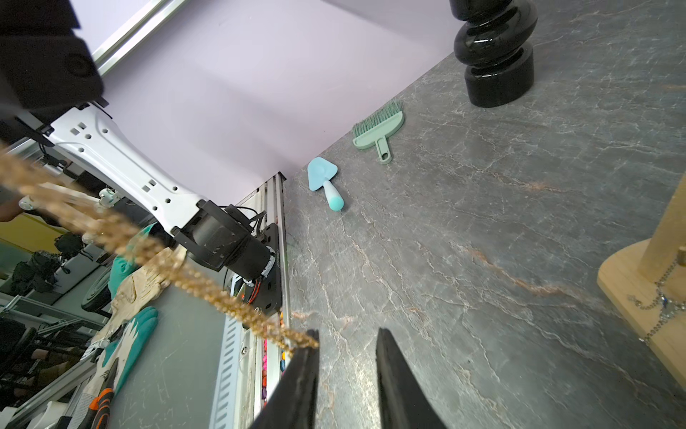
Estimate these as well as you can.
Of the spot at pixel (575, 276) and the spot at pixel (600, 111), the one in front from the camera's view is the spot at pixel (575, 276).
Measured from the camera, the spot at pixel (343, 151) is 55.9 centimetres away.
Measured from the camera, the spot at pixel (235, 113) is 56.4 centimetres away.
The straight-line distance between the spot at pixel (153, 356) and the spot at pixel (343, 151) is 54.1 centimetres.
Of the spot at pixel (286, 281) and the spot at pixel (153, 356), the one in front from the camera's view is the spot at pixel (286, 281).
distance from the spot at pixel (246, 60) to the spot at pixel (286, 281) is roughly 44.3 centimetres
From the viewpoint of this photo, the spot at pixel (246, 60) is 51.7 centimetres away.
